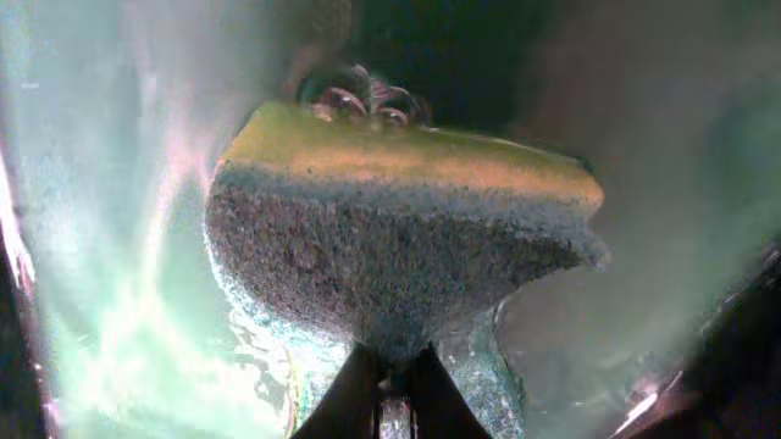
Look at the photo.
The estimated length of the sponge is 7.1 cm.
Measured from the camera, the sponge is 7.3 cm away.
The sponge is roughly 5.0 cm across.
